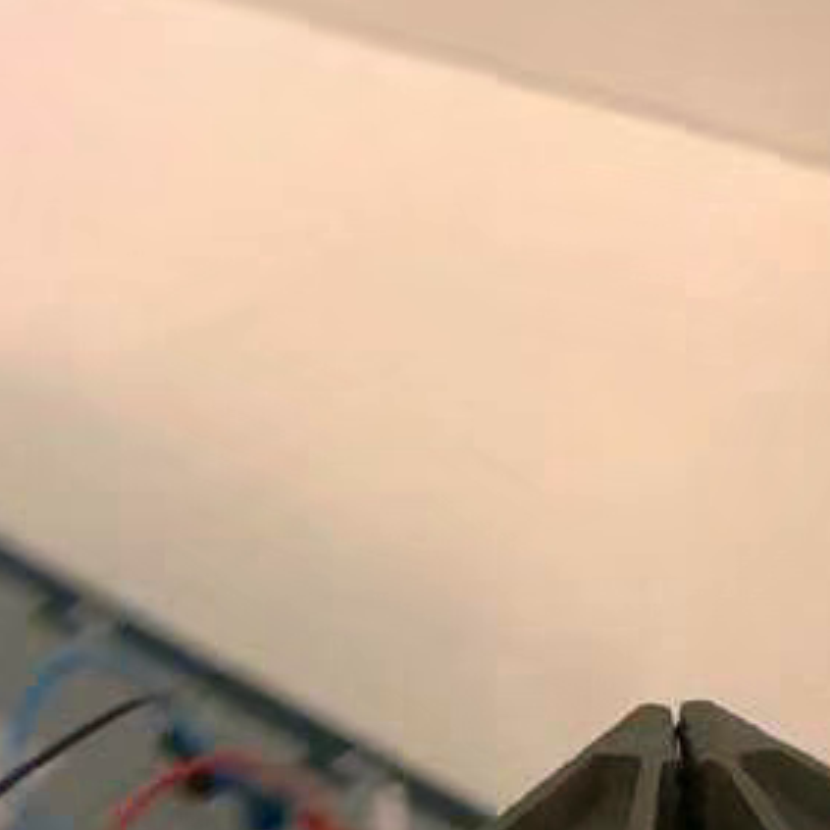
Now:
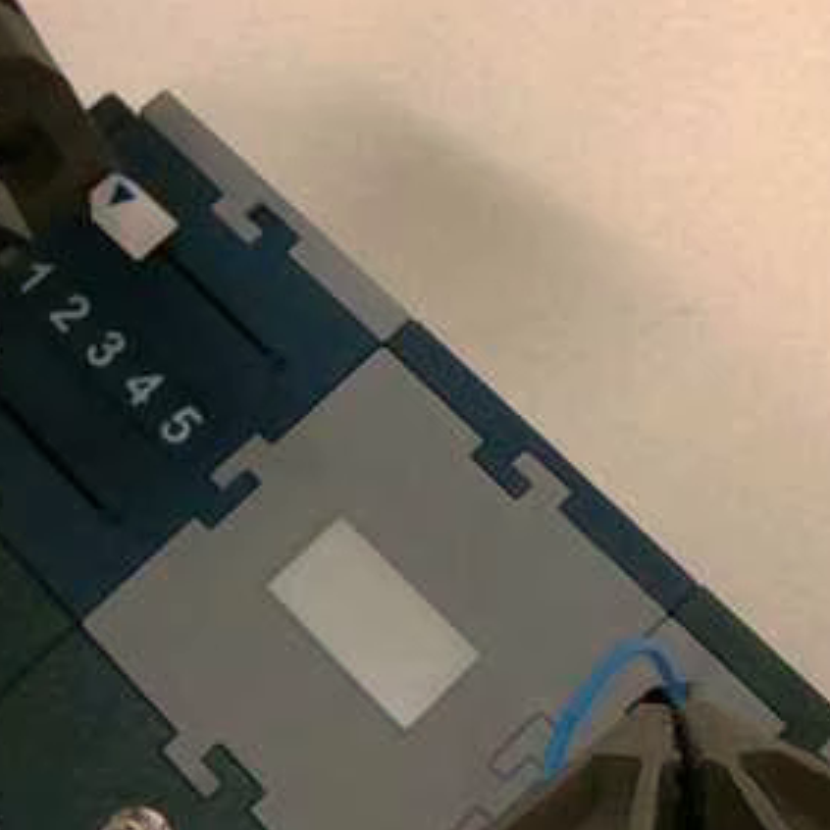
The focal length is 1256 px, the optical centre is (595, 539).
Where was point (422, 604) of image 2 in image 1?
[4, 736]
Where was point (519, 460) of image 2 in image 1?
[75, 607]
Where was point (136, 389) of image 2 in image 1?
out of view
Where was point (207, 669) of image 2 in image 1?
out of view
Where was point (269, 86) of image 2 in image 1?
out of view
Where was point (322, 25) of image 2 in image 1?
out of view
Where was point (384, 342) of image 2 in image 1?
out of view
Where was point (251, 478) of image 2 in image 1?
out of view
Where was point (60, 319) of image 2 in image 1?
out of view
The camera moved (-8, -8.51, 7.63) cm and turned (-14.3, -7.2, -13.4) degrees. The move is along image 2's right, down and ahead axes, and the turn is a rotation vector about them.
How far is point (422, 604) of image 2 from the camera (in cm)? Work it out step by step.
Same point in image 1: (4, 736)
Lens distortion: small
Corrected for the turn = (4, 736) rotated by (14.3, 7.2, 13.4) degrees = (192, 303)
Shift in y = 303 − 604 = -301 px
Pixels from centre = 303 − 539 = -236 px
Depth = (focal length × move down − pixels from centre × move ahead) / shift = (1256 × (-8.51) − (-236) × 7.63) / (-301) = (-10688.56 − (-1800.68)) / (-301) = -8887.88 / (-301) = 29.5 cm
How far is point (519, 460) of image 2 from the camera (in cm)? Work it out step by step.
Same point in image 1: (75, 607)
Lens distortion: small
Corrected for the turn = (75, 607) rotated by (14.3, 7.2, 13.4) degrees = (274, 193)
Shift in y = 193 − 460 = -267 px
Pixels from centre = 193 − 539 = -346 px
Depth = (focal length × move down − pixels from centre × move ahead) / shift = (1256 × (-8.51) − (-346) × 7.63) / (-267) = (-10688.56 − (-2639.98)) / (-267) = -8048.58 / (-267) = 30.1 cm
